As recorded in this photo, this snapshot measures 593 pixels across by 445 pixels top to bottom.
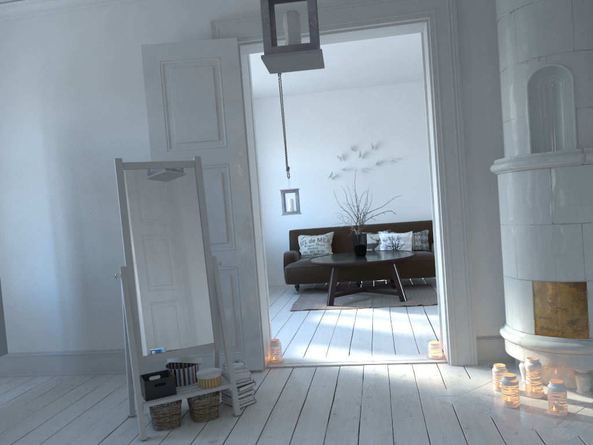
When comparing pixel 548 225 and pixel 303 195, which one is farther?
pixel 303 195

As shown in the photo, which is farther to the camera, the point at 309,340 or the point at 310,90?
the point at 310,90

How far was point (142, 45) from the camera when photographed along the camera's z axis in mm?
3541

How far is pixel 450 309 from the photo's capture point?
3467 mm

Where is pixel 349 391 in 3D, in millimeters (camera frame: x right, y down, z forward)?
(325, 979, 3154)

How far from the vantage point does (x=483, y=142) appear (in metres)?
3.42

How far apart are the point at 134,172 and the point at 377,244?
4.61 metres

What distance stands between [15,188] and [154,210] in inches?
68.1

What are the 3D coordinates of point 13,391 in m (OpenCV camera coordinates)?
(-2.00, 1.13, 3.63)

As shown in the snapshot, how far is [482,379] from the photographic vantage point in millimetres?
3165

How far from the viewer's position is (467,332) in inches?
136

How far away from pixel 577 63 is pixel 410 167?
4598mm

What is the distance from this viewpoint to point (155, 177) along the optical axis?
2933mm

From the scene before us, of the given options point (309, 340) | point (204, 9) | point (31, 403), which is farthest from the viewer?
point (309, 340)

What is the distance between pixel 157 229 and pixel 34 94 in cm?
186

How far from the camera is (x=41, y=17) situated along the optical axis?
12.6 feet

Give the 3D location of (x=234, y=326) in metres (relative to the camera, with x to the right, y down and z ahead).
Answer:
(-0.44, 0.67, 3.64)

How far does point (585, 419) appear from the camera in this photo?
253 cm

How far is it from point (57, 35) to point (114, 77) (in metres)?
0.56

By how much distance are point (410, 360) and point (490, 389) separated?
0.72m

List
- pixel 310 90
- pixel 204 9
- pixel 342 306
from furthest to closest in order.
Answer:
pixel 310 90 → pixel 342 306 → pixel 204 9

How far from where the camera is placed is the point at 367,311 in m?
5.44

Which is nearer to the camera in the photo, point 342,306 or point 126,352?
point 126,352
